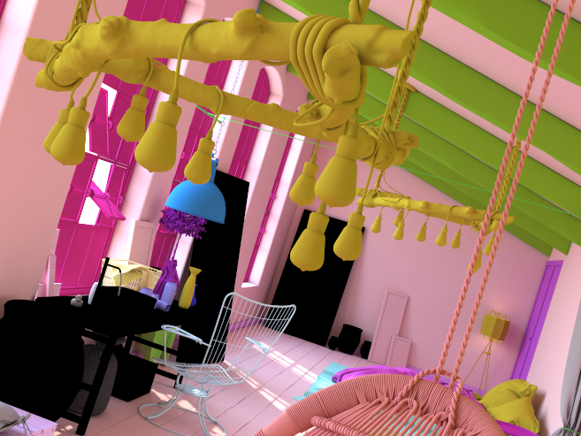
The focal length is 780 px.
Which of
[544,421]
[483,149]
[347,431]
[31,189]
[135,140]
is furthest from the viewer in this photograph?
[544,421]

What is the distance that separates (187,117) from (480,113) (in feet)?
9.38

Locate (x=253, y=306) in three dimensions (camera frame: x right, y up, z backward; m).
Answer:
(-0.63, -1.50, -13.30)

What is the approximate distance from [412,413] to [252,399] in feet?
21.5

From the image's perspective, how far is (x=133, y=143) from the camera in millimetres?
7107

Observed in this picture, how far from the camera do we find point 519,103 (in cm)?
614

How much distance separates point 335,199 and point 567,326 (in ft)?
29.1

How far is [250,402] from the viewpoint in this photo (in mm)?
7965

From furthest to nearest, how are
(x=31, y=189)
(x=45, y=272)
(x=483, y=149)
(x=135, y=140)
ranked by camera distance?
(x=483, y=149), (x=45, y=272), (x=31, y=189), (x=135, y=140)

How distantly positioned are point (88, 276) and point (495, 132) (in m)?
4.22

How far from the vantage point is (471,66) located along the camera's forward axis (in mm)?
6187

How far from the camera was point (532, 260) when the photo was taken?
1347cm

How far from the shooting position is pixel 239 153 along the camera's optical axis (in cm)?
1049

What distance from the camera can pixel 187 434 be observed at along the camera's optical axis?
627 cm

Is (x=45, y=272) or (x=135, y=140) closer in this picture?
(x=135, y=140)

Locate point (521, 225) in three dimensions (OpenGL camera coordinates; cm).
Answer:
(346, -11, -1173)

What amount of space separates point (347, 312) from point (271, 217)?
2281 millimetres

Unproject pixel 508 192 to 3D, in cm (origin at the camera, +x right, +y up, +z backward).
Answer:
(280, 33, -1002)

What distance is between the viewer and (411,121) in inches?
405

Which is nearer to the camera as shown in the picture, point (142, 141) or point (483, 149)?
point (142, 141)

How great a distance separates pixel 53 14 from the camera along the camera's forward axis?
4838mm

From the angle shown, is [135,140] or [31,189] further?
[31,189]

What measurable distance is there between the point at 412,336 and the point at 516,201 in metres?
4.46
